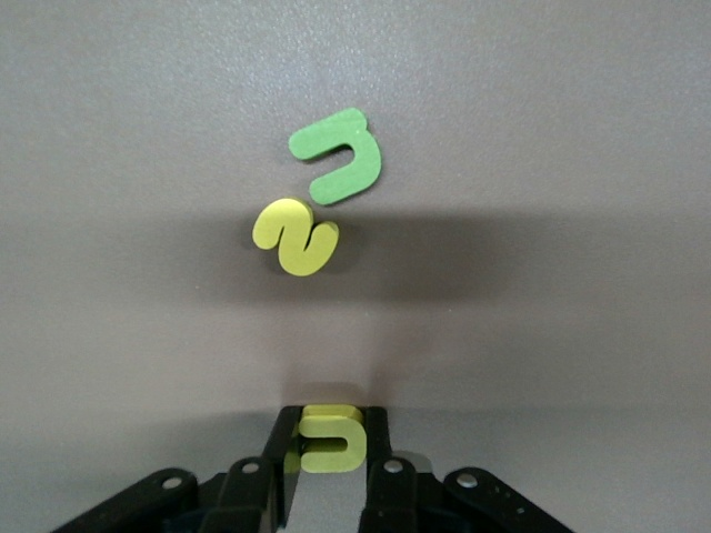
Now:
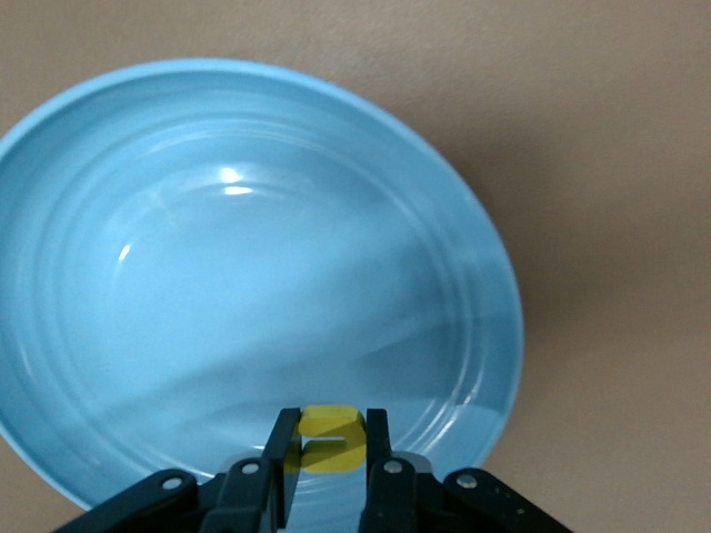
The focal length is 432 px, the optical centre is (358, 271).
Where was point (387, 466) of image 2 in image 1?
on the gripper
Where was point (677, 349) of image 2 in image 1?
[1, 224]
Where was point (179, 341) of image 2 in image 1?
out of view
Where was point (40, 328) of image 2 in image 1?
out of view
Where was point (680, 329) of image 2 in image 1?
[5, 197]
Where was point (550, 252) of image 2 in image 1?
out of view
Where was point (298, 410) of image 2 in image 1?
on the gripper
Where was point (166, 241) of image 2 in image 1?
out of view
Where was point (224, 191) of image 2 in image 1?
out of view
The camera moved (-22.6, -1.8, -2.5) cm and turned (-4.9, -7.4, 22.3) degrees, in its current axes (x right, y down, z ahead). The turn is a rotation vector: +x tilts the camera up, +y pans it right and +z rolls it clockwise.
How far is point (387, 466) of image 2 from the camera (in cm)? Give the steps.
Same point in image 1: it moves with the camera, so can't triangulate
Estimated depth: about 11.7 cm
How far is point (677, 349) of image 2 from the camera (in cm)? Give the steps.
Same point in image 1: (1, 224)
Lens distortion: small
With the camera's turn undone = (1, 224) rotated by (4.9, 7.4, -22.3) degrees = (87, 310)
Parallax in x = 87 - 677 = -590 px
Pixels from centre = 87 - 358 = -271 px
Depth = (focal length * move right - pixels from centre * move ahead) / parallax = (432 * (-22.6) - (-271) * (-2.5)) / (-590) = (-9763.2 - 677.5) / (-590) = -10440.7 / (-590) = 17.7 cm
